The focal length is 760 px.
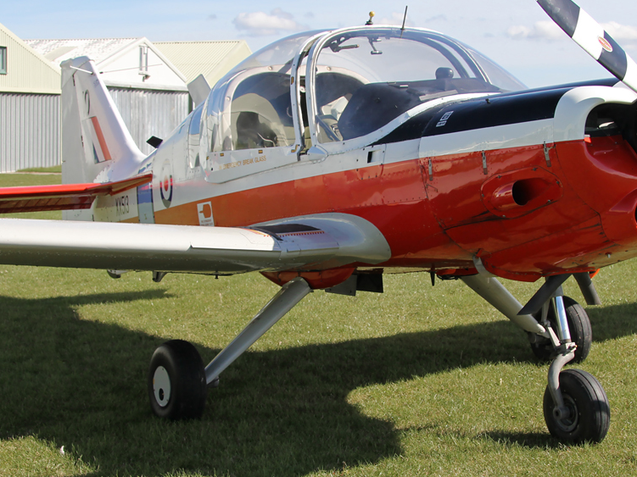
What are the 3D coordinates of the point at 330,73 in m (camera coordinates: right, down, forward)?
(0.08, -1.13, 5.16)

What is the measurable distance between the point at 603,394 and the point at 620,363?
6.19ft

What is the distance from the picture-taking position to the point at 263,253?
477 cm

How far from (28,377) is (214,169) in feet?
7.39

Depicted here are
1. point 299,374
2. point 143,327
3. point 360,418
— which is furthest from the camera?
point 143,327

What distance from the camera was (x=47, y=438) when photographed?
16.3 feet

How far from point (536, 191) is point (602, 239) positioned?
423mm

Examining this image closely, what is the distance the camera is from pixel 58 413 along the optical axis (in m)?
5.44

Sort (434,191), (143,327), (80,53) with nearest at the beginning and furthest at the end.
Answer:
(434,191) < (143,327) < (80,53)

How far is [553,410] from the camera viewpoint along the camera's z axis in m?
4.69

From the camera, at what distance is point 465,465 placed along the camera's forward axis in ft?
14.2

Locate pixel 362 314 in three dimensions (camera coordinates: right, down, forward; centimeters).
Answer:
(50, 85, 855)

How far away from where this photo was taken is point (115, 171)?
337 inches

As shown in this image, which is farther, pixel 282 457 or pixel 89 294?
pixel 89 294

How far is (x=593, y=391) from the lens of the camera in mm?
4555

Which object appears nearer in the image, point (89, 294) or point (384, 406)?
point (384, 406)

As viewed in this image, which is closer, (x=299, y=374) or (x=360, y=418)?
(x=360, y=418)

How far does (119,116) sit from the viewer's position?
9.08m

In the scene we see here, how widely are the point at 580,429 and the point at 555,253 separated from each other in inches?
46.2

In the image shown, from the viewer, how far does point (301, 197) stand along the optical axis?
5.25 metres

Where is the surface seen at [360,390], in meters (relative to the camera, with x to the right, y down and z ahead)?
(0.32, 1.16, 5.82)

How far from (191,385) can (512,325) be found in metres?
3.93

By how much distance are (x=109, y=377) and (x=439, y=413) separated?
8.95 ft
